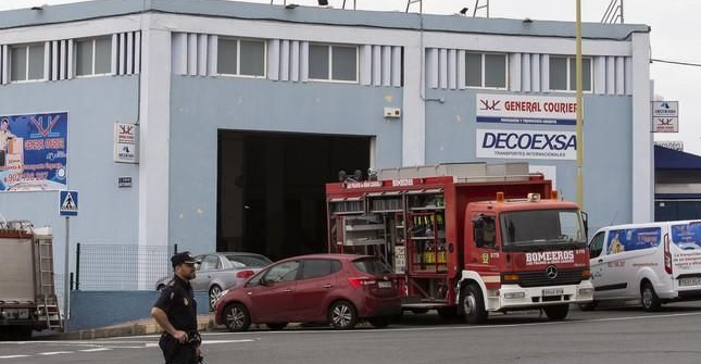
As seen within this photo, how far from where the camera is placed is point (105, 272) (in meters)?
33.5

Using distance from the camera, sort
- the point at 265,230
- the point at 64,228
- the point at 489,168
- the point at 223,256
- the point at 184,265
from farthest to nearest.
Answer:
the point at 265,230, the point at 64,228, the point at 223,256, the point at 489,168, the point at 184,265

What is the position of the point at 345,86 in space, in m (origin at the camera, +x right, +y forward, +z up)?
(-0.16, 37.83, 2.77)

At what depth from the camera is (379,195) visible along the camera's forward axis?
2766 centimetres

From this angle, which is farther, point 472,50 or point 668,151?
point 668,151

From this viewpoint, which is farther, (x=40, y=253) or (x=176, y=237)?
(x=176, y=237)

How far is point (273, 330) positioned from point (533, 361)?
32.4 feet

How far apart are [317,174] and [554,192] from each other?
20367 millimetres

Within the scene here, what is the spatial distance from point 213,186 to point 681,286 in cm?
1412

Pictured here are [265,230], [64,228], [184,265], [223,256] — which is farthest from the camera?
[265,230]

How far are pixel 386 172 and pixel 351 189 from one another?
88 centimetres

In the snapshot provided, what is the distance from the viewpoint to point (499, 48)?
129 feet

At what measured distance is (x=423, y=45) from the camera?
126ft

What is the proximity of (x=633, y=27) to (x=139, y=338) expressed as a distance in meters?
20.3

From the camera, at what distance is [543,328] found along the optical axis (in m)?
23.9

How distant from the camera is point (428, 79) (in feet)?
127

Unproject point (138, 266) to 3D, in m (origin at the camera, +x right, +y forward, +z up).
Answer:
(-5.55, 33.89, -2.22)

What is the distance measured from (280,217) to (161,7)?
1336 centimetres

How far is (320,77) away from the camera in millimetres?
37920

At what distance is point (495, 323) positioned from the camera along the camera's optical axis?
26.4 m

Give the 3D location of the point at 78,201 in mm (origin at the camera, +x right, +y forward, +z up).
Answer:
(-7709, 36644, -553)

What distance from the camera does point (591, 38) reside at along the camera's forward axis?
1561 inches

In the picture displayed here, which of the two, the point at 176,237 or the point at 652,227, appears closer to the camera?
the point at 652,227
